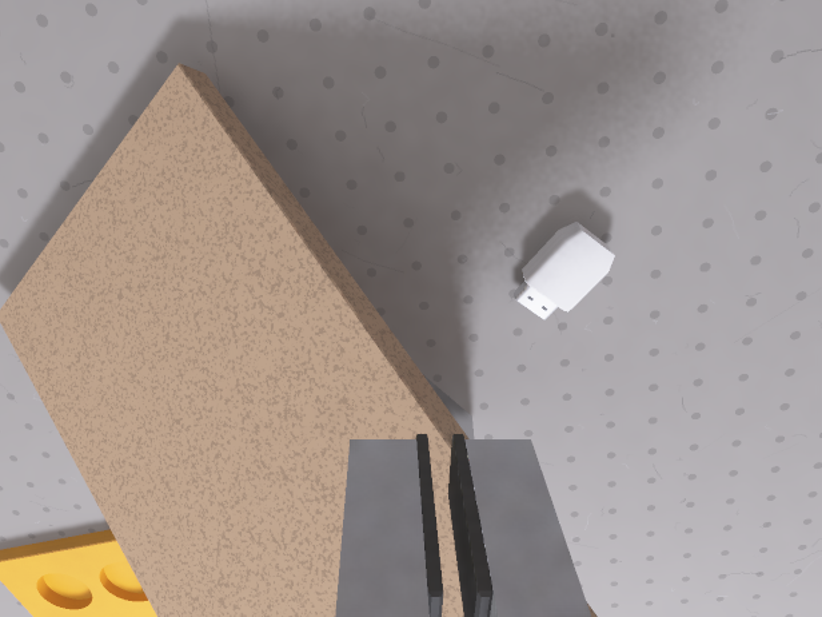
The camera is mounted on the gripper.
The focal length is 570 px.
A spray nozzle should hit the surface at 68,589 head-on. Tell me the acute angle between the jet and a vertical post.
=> 1°
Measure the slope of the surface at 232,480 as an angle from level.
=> 32°
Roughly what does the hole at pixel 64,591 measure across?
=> 0.030 metres
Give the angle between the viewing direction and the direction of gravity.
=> 29°
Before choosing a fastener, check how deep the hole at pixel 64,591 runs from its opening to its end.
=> 0.006 metres
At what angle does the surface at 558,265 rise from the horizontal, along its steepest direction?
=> 1°
